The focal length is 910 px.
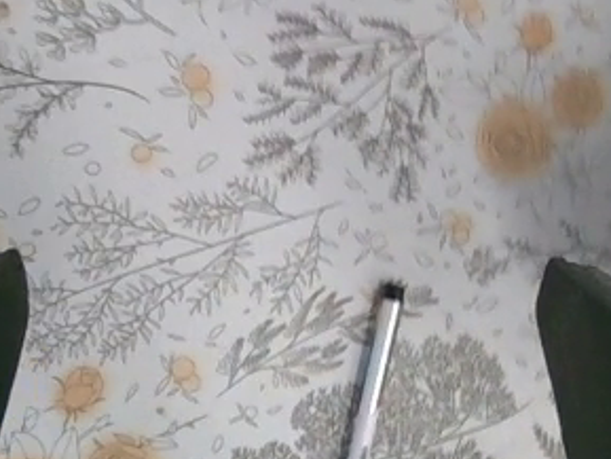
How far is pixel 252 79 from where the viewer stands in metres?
0.42

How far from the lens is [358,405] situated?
42.5 cm

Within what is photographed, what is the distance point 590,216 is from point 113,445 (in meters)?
0.25

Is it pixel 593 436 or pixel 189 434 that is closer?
pixel 593 436

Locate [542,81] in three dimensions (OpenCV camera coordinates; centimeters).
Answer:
(11.7, -7.3, 44.7)

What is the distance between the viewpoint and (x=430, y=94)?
1.426ft

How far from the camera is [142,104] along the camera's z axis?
40.5 centimetres

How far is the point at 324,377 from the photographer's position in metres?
0.42

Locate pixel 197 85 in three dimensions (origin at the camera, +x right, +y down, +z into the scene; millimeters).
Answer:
(-49, -66, 411)

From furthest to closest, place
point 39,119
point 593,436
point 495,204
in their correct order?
1. point 495,204
2. point 39,119
3. point 593,436

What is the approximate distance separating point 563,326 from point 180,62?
30.0cm

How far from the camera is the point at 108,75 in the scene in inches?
15.84

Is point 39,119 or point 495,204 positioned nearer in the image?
point 39,119

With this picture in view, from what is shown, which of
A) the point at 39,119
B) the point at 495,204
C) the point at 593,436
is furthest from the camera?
the point at 495,204

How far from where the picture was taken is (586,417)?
0.13 m

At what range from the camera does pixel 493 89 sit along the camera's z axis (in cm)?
44.1

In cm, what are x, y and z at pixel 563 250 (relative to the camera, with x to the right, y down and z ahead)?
(12.6, 1.0, 44.9)

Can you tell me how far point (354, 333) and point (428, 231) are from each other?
59mm

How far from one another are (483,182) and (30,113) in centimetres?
21.3

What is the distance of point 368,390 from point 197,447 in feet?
0.27

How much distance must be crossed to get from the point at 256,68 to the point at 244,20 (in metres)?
0.02

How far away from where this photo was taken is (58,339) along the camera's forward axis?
15.63 inches
